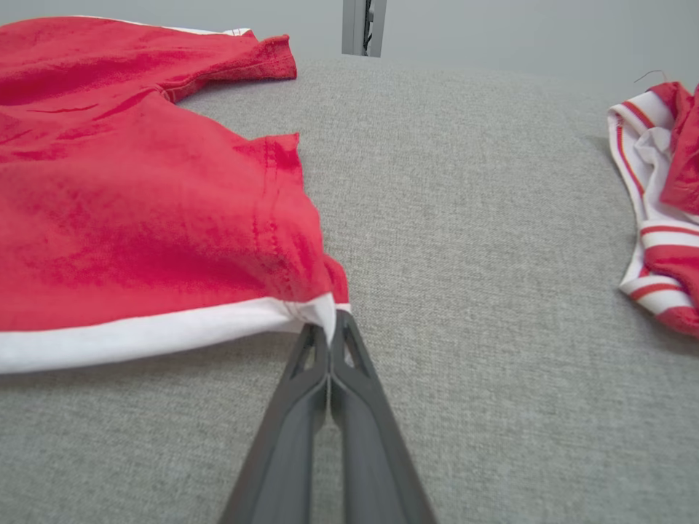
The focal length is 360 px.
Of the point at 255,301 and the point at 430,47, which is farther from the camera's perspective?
the point at 430,47

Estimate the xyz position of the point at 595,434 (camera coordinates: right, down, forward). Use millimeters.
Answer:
(75, 53, 109)

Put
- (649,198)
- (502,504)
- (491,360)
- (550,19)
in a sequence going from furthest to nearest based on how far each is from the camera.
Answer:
(550,19) > (649,198) > (491,360) > (502,504)

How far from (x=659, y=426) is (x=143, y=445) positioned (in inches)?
6.22

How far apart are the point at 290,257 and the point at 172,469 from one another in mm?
70

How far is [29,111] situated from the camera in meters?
0.193

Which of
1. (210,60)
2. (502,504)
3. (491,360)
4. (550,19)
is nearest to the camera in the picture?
(502,504)

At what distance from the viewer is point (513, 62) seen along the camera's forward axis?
0.602 m

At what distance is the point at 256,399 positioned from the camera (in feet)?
0.352

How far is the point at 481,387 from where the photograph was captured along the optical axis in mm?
116

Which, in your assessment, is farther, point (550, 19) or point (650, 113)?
point (550, 19)

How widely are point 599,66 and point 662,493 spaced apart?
0.676m

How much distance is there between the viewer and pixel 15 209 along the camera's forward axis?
13.7 cm

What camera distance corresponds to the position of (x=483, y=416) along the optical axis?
110 millimetres

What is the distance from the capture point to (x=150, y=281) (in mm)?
127

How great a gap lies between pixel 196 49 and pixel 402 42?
454mm

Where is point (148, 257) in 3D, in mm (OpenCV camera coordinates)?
(-74, -2, 128)

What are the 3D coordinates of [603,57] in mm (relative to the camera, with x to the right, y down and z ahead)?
(381, -309, 579)

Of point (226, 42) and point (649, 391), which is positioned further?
point (226, 42)

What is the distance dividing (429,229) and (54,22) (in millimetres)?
318

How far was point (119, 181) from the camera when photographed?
5.23 inches

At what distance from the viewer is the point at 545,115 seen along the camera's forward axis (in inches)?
10.13

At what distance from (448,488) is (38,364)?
131 millimetres
